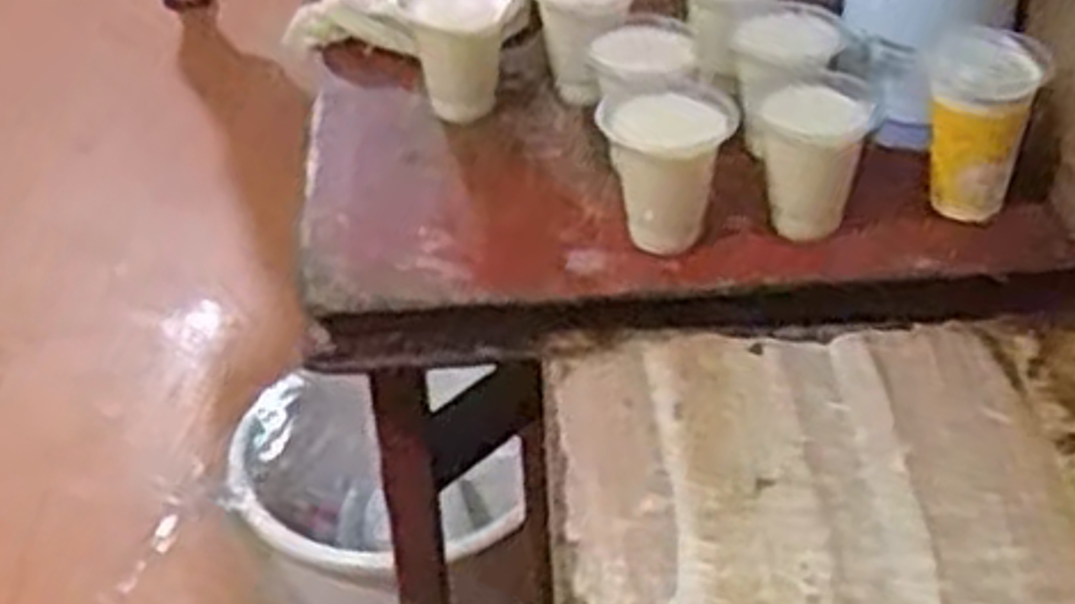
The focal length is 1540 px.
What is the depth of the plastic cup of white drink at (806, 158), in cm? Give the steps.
Edge pixels: (813, 78), (813, 242)
Actual size ≈ 11.4 cm
Size in the image = 242 − 78 = 164 px
Distance = focal length × actual size ÷ size in the image = 1540 × 11.4 ÷ 164 = 107.0 cm
